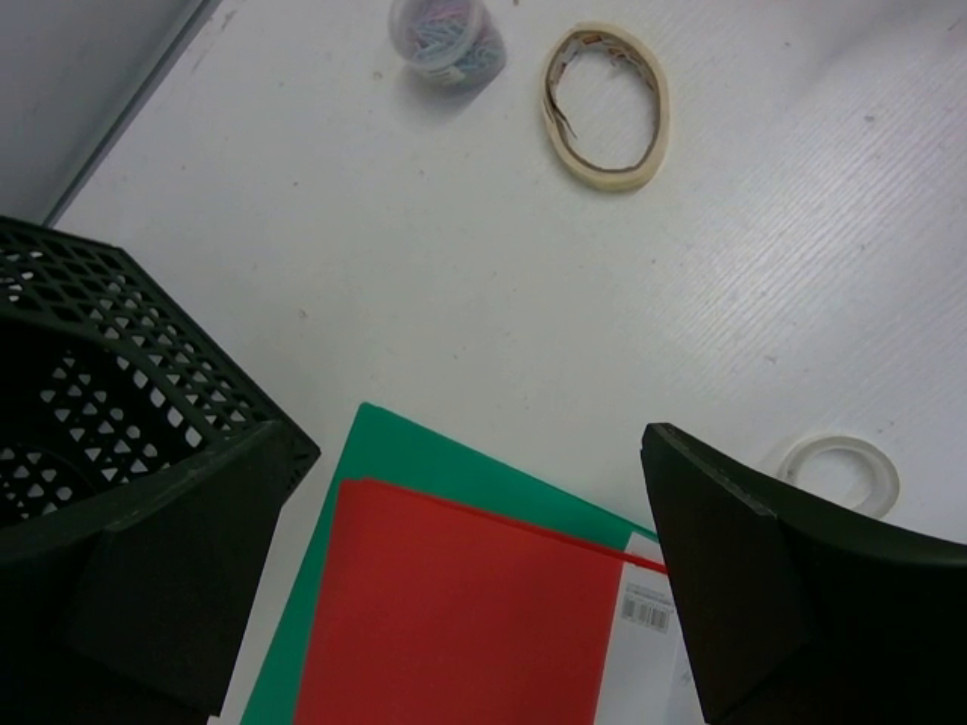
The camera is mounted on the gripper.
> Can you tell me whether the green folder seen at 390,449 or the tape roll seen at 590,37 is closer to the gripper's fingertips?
green folder
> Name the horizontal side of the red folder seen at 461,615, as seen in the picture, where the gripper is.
right
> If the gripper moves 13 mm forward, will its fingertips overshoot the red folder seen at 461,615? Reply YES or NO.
NO
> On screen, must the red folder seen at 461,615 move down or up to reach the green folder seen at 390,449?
up
